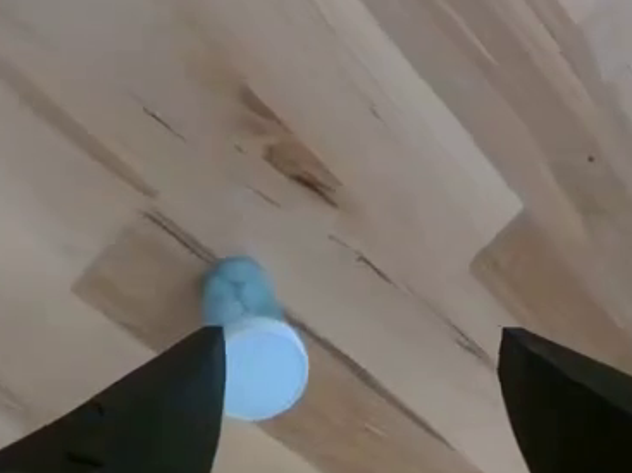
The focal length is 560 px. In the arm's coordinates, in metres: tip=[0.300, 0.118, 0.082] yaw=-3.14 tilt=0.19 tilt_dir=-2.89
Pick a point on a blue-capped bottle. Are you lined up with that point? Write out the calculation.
Blue-capped bottle: at (254, 341)
Going straight down, the gripper lands at: (297, 227)
Error right in the image ≈ -0.021 m
Error up in the image ≈ -0.012 m
Image right, in the arm's axes = (cos(yaw), sin(yaw)) = (cos(-3.14), sin(-3.14)) = (-1.000, -0.002)
Image up, in the arm's axes = (-sin(yaw), cos(yaw)) = (0.002, -1.000)
Move = error right × image right + error up × image up = -0.021 × (-1.000, -0.002) + (-0.012) × (0.002, -1.000) = (0.021, 0.012) m
Goal = tip + move = (0.300, 0.118) + (0.021, 0.012) = (0.321, 0.130) m
Distance to move = √(0.021² + 0.012²) = 0.024 m
Lined up (within 0.02 m)? 0.024 ≥ 0.02, so no
